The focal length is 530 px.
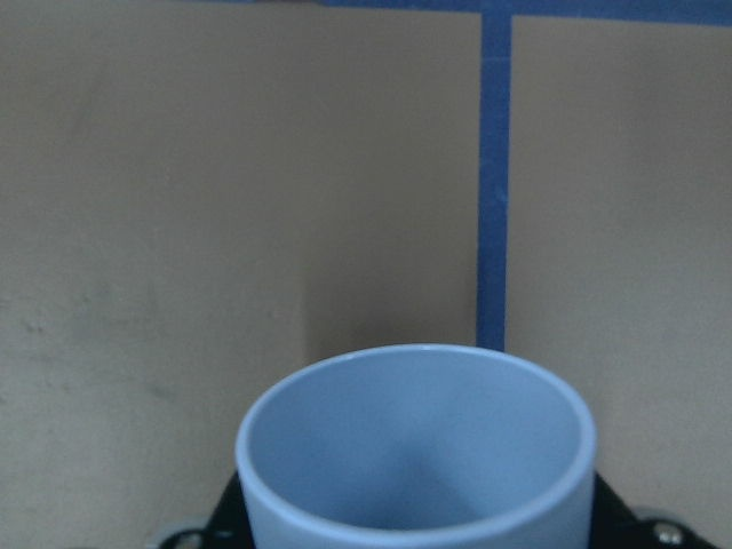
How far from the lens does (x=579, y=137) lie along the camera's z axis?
17.3 centimetres

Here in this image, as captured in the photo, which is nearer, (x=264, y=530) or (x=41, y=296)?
(x=264, y=530)

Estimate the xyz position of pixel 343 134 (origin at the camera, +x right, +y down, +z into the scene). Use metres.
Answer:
(-0.007, -0.044, 0.165)

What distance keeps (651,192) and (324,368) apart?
12.3cm

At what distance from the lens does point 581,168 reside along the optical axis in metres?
0.174

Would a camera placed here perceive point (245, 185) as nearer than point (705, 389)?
Yes

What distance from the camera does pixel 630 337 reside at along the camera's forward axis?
0.599ft

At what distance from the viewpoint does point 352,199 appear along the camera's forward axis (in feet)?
0.550

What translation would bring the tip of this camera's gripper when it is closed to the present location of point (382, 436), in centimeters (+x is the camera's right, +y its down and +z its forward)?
(-0.7, -0.8, 0.6)

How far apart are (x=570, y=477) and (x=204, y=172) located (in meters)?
0.132

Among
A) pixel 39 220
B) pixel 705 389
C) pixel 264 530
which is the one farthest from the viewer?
pixel 705 389

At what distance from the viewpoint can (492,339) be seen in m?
0.177

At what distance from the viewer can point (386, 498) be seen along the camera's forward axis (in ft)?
0.549

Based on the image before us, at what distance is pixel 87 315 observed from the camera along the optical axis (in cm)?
16.3

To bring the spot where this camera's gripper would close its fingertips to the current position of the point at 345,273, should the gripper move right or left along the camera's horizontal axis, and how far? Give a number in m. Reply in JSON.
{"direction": "left", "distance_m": 0.019}

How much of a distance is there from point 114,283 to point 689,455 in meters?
0.205

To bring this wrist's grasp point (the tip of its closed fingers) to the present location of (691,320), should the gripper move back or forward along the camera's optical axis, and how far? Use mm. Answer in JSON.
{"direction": "forward", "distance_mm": 24}

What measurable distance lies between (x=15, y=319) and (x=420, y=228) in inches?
5.03

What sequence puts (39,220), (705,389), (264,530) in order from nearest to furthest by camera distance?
(264,530) < (39,220) < (705,389)

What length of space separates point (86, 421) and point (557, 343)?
0.155m

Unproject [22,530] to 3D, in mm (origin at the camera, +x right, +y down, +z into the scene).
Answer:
(-110, 81, 168)

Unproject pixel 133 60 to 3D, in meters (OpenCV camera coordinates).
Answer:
(-0.069, -0.064, 0.156)

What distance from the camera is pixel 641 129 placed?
0.175m

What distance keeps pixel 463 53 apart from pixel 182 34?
0.086 meters

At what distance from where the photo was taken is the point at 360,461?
16.4cm

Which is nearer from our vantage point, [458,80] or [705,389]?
[458,80]

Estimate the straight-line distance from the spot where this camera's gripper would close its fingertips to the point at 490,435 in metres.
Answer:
0.027
